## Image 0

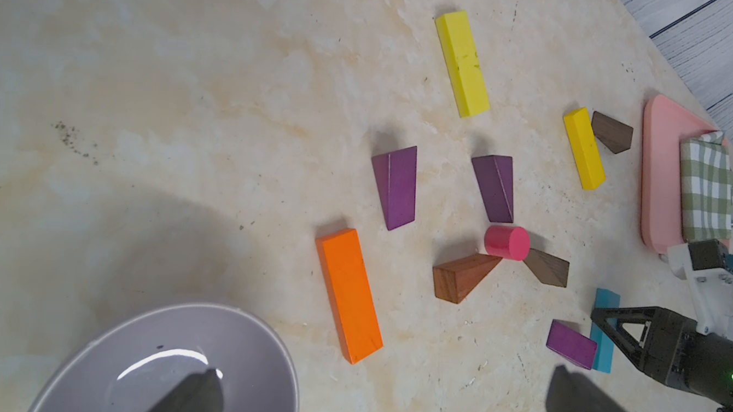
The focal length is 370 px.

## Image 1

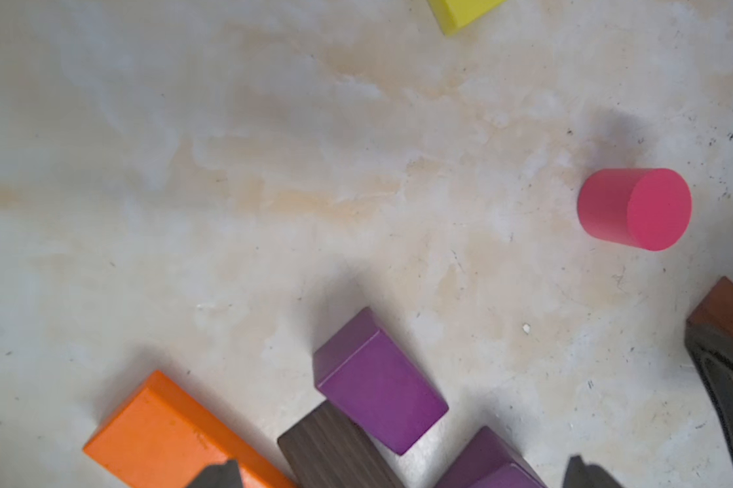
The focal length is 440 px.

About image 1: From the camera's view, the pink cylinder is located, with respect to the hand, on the right.
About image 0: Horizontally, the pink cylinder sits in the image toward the right.
